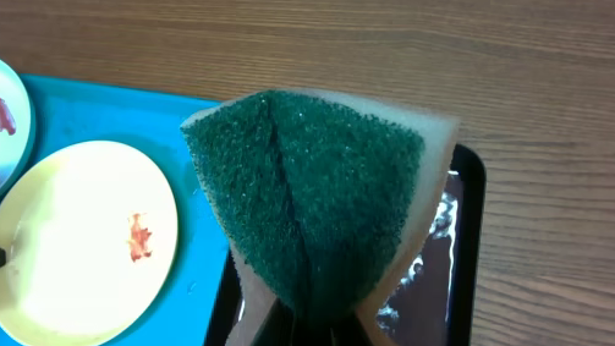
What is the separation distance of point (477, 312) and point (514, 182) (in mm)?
113

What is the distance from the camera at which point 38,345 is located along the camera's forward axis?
335mm

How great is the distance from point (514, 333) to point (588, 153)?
0.165 meters

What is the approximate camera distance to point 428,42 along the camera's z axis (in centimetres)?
38.8

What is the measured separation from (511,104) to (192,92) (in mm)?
311

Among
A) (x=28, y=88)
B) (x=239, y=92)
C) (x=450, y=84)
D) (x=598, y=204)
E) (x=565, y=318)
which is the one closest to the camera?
(x=565, y=318)

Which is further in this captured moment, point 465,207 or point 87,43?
point 87,43

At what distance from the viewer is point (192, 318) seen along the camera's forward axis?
1.110 ft

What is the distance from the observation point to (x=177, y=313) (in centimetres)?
34.1

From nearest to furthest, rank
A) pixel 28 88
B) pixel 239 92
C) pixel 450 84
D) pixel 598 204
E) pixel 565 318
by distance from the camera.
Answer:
pixel 565 318
pixel 598 204
pixel 450 84
pixel 239 92
pixel 28 88

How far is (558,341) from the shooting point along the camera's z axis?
0.972 feet

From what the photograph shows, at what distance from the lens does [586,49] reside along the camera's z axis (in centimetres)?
36.2

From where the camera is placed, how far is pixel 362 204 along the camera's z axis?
0.266ft

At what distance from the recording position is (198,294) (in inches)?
13.53

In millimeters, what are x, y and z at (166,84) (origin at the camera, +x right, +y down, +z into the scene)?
(-149, -93, 419)

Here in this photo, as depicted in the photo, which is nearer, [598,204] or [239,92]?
[598,204]

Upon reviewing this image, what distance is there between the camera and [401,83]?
1.243 feet

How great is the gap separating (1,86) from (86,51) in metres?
0.093

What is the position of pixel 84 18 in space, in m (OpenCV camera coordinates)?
(-0.263, -0.183, 0.465)

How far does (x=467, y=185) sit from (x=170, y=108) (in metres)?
0.292

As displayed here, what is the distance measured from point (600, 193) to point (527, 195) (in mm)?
58

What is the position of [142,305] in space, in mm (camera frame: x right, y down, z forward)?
(-141, 113, 341)

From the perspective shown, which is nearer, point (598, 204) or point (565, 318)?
point (565, 318)
